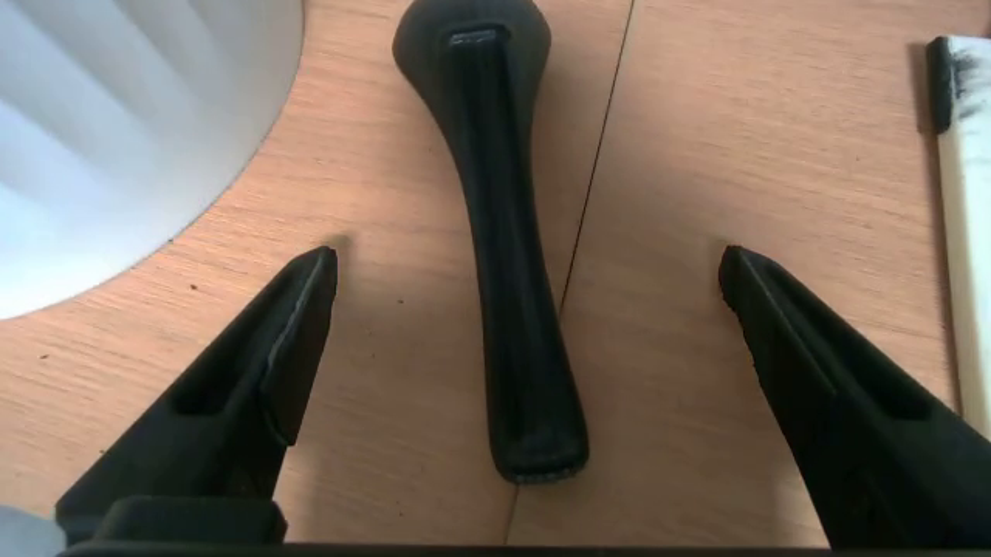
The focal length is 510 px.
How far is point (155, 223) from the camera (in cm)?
13.8
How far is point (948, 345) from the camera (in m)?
0.134
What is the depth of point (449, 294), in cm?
14.3
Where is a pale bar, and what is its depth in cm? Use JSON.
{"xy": [965, 232], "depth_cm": 13.5}
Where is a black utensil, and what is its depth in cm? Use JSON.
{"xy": [504, 232], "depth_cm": 13.5}
